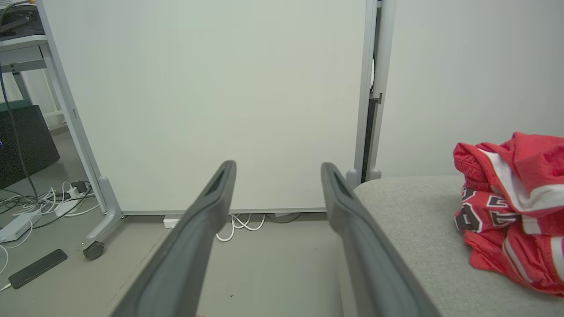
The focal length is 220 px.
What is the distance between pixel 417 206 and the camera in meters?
0.374

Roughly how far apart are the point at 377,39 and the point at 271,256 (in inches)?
30.14

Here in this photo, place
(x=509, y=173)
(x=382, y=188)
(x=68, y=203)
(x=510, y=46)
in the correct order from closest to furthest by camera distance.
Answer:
1. (x=509, y=173)
2. (x=382, y=188)
3. (x=510, y=46)
4. (x=68, y=203)

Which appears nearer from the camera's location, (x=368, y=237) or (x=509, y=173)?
(x=368, y=237)

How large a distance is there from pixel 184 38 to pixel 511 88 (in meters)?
1.006

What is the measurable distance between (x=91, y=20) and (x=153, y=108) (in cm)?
30.6

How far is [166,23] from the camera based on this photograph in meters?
0.616

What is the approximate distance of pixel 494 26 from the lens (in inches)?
22.04

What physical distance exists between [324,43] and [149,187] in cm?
82.0

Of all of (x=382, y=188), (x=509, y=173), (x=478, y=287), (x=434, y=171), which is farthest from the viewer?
(x=434, y=171)

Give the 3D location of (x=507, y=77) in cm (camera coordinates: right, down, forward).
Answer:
(68.9, -24.4, 61.0)

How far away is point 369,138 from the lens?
0.743 metres

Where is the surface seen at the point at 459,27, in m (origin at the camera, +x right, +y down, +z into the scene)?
(0.503, -0.365, 0.570)

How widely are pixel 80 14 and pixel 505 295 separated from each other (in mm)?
1103

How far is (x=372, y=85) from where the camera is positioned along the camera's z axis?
671 millimetres

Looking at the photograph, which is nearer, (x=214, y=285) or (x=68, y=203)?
(x=214, y=285)

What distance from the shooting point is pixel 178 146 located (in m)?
0.770

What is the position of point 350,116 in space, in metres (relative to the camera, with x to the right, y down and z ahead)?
(0.229, -0.133, 0.699)

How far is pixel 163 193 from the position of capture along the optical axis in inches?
33.63

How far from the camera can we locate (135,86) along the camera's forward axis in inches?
27.28

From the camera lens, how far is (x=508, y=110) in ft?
2.131

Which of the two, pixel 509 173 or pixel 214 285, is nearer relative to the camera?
pixel 509 173

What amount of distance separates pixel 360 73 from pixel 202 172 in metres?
0.639
